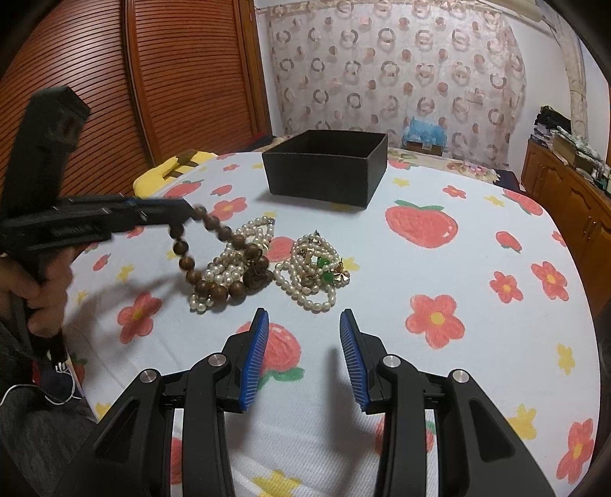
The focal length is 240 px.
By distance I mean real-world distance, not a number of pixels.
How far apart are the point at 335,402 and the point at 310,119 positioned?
2390 millimetres

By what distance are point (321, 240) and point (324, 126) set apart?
221.4 centimetres

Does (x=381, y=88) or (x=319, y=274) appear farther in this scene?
(x=381, y=88)

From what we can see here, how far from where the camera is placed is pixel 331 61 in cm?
153.8

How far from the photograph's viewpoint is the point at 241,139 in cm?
121.7

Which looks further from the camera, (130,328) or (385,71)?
(385,71)

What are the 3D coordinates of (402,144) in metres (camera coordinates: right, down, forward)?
(0.857, -0.996, 1.763)

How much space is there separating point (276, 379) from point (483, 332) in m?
0.142

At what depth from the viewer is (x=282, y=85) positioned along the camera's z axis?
6.135ft

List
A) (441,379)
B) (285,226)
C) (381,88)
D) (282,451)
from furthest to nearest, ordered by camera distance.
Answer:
1. (381,88)
2. (285,226)
3. (282,451)
4. (441,379)

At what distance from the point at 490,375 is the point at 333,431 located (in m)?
0.103

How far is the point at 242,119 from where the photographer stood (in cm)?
117.4

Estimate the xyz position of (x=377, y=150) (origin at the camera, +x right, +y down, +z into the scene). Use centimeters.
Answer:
(8.2, -12.2, 23.7)

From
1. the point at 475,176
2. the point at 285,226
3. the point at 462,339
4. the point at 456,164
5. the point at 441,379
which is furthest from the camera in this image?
the point at 456,164

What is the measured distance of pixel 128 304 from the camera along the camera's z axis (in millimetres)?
180

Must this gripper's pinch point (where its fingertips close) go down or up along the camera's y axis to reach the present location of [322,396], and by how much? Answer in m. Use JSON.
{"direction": "down", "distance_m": 0.040}

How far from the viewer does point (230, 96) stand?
40.39 inches

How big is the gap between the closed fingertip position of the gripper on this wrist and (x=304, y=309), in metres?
0.033

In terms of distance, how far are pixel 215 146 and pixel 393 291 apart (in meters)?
1.212

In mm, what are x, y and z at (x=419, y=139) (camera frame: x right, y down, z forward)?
(957, -984, 1603)

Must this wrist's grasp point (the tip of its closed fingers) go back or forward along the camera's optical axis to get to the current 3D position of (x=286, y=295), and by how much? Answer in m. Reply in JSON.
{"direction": "forward", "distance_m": 0.044}

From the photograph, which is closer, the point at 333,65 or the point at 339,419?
the point at 339,419

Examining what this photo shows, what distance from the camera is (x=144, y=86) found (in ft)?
1.918

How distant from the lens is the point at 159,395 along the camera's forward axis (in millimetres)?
53

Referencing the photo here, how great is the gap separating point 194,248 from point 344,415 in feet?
0.689

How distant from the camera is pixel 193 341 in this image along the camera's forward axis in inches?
5.85

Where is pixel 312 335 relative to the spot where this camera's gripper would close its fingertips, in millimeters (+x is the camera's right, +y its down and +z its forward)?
(4, 13, 16)
